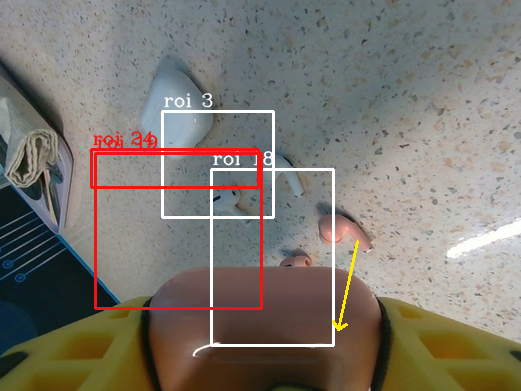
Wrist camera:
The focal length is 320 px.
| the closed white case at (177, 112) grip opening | 44 mm |
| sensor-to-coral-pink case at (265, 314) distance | 69 mm |
